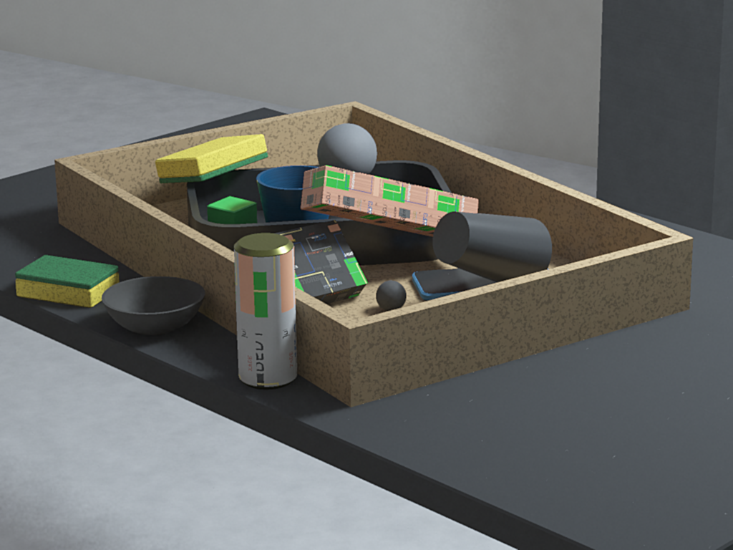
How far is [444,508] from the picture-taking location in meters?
1.583

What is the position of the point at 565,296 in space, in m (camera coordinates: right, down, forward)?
(0.186, 0.020, 1.823)

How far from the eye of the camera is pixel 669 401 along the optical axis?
172.1 cm

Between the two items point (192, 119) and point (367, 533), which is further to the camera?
point (192, 119)

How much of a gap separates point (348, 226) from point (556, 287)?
0.959 ft

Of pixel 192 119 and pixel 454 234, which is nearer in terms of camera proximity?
pixel 454 234

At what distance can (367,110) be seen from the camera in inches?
91.56

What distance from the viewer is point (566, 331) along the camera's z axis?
6.027 ft

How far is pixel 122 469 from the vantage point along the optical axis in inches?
127.11

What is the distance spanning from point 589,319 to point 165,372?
1.325 ft

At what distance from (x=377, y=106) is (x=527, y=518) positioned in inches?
141.86

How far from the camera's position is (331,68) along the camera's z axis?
5.122 metres

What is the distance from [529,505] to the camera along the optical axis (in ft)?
5.053

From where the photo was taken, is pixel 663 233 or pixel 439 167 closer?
pixel 663 233

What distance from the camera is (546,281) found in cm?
180.4

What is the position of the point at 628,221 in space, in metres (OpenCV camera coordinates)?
(0.263, -0.054, 1.952)

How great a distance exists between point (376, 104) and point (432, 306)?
3363 mm
